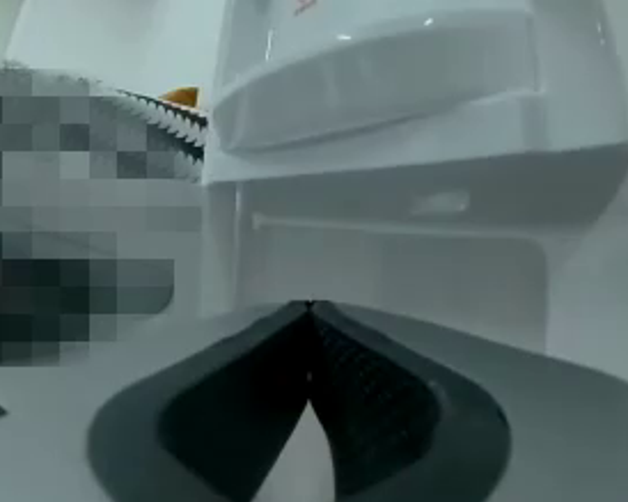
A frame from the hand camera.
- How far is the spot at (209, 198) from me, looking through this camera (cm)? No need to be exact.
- ~29 centimetres
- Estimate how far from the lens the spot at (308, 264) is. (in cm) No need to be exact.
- ~27 centimetres
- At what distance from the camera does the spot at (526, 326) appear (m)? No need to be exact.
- ~0.15 metres
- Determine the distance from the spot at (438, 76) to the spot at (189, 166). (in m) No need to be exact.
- ~0.51 metres
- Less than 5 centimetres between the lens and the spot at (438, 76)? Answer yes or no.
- no
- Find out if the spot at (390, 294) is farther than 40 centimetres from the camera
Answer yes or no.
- no
